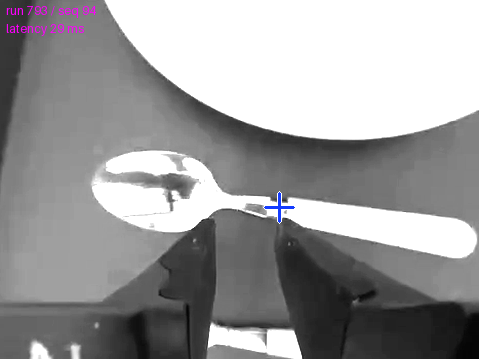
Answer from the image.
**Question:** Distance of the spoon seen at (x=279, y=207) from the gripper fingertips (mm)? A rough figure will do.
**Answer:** about 73mm

